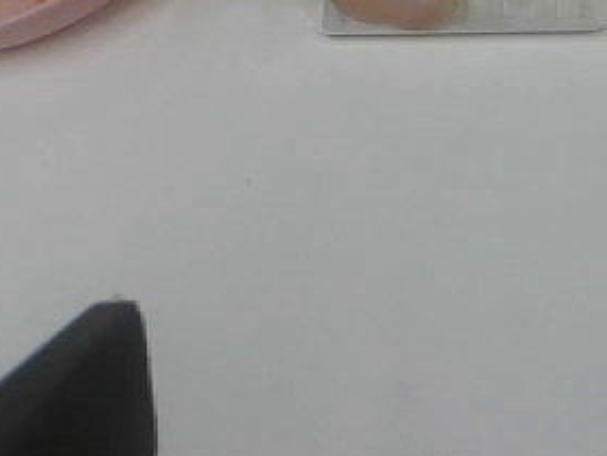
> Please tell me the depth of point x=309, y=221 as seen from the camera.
Maybe 40.4 cm.
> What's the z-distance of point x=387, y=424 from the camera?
Its depth is about 36.6 cm.
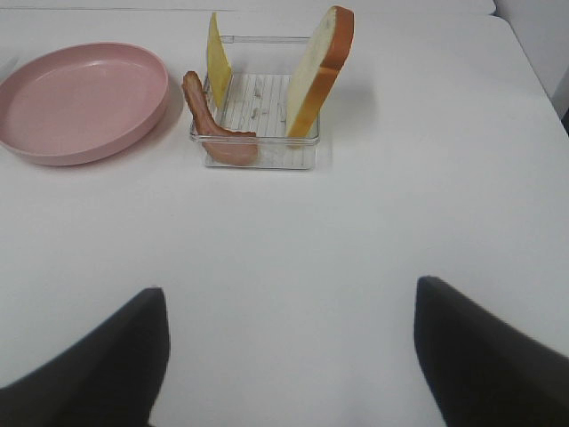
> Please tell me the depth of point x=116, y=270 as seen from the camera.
Maybe 40.3 cm.
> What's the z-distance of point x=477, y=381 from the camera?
Its depth is about 8.8 cm.
